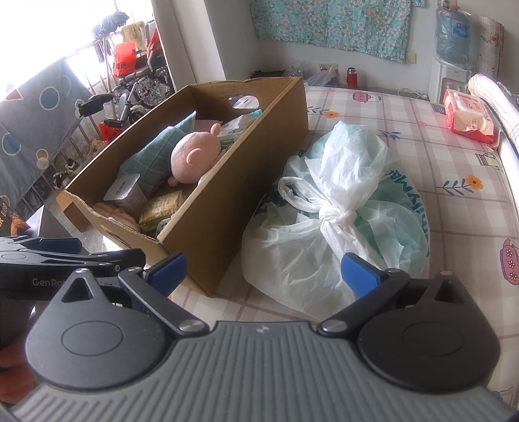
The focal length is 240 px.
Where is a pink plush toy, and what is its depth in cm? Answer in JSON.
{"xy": [194, 152], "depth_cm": 35.1}
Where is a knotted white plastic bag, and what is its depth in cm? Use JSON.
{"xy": [337, 214], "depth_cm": 20.6}
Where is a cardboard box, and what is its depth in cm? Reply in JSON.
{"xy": [226, 207], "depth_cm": 27.9}
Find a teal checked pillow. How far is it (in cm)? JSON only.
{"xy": [146, 159], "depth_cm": 40.5}
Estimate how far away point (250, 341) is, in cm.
5.0
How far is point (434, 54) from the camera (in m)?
1.24
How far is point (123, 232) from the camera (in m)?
0.23
